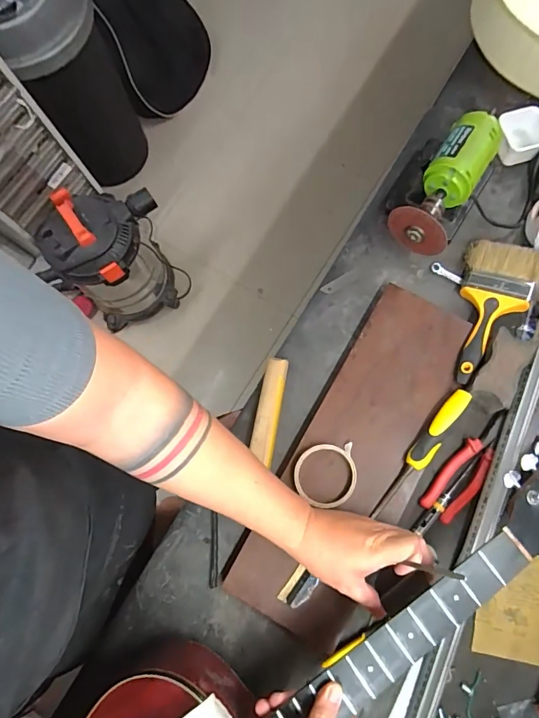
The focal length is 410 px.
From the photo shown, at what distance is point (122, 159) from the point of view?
1763 millimetres

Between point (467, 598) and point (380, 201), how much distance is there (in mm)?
597

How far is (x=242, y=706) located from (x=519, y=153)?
0.88m

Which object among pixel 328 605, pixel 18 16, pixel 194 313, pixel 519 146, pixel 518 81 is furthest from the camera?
pixel 194 313

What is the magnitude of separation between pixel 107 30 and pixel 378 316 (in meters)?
1.56

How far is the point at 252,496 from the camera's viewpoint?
16.76 inches

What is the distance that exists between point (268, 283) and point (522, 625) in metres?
1.30

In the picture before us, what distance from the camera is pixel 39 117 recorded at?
3.976 ft

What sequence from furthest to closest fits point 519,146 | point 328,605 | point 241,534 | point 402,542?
1. point 519,146
2. point 241,534
3. point 328,605
4. point 402,542

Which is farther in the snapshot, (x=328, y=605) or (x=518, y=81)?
(x=518, y=81)

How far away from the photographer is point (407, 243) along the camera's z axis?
0.60 metres

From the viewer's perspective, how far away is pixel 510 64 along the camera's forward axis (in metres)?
0.72

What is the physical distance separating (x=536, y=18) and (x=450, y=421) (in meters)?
0.78

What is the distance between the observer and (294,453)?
587mm

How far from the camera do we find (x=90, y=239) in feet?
3.98

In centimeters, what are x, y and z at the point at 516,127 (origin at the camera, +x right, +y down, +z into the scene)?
(40.1, -37.0, 66.0)

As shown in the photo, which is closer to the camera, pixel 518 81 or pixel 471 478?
pixel 471 478

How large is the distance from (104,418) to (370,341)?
39.6 cm

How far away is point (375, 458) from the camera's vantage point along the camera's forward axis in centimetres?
58.0

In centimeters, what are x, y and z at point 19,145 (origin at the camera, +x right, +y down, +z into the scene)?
(-62.8, -54.0, 120.5)

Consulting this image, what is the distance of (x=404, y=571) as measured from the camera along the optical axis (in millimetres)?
423

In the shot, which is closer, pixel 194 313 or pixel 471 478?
pixel 471 478

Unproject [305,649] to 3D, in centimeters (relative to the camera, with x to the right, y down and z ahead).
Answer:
(4.8, 38.0, 50.7)
